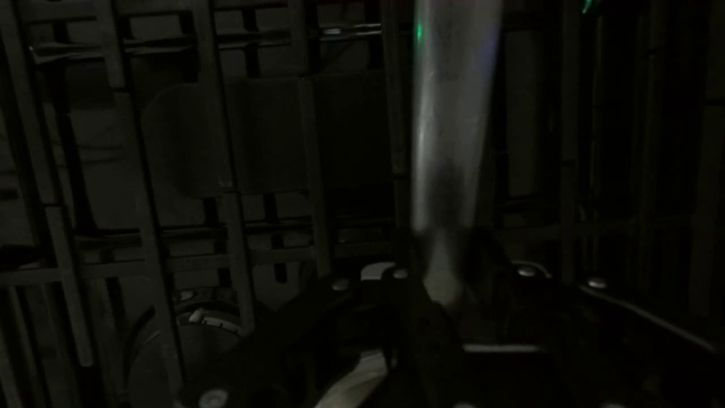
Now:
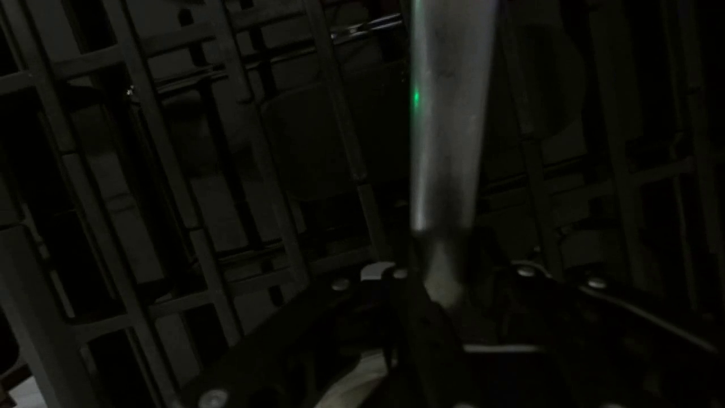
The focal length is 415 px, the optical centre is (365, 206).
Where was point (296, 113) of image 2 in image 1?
[186, 107]
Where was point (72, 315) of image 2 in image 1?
out of view
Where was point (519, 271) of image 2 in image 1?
on the gripper
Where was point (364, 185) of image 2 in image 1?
[230, 192]
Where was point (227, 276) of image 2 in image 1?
[84, 256]
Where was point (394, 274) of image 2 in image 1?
on the gripper
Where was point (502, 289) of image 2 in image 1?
on the gripper
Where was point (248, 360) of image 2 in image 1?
on the gripper
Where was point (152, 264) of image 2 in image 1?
[22, 230]
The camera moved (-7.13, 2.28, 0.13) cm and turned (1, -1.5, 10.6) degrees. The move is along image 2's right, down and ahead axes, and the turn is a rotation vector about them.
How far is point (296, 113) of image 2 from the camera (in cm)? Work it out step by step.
Match in image 1: (186, 107)
Lens distortion: small
Without the rotation = (186, 107) rotated by (-1, 1.5, -10.6) degrees = (185, 149)
Parallax in x = 185 - 296 = -111 px
Pixels from centre = 185 - 365 = -180 px
Depth = (focal length × move right - pixels from centre × move ahead) / parallax = (415 × (-7.13) - (-180) × 0.13) / (-111) = (-2958.95 - (-23.4)) / (-111) = -2935.55 / (-111) = 26.4 cm
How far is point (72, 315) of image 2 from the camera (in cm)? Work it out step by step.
Match in image 1: out of view, so can't triangulate
Estimated depth ≈ 26.3 cm
